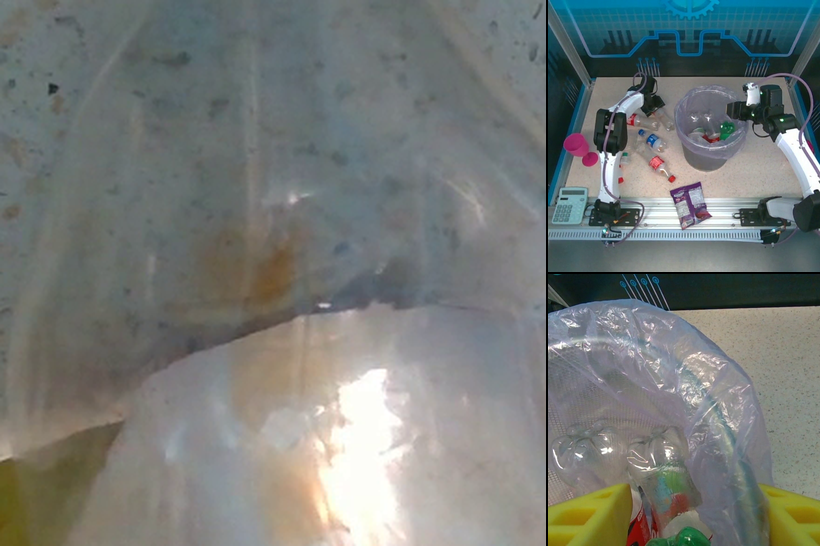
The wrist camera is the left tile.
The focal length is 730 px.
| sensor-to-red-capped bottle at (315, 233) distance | 10 cm |
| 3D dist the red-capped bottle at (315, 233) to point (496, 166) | 3 cm |
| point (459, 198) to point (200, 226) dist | 4 cm |
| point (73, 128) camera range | 10 cm |
